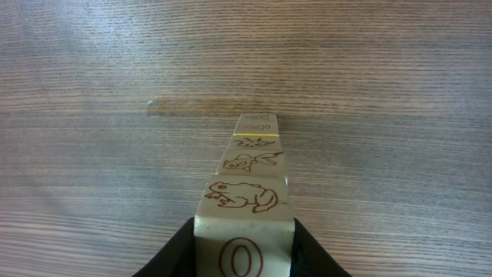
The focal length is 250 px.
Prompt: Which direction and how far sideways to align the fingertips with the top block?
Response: Right: 0.9 cm

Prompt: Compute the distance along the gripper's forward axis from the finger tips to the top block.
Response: 9.6 cm

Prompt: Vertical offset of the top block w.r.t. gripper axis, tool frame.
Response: Up: 0.5 cm

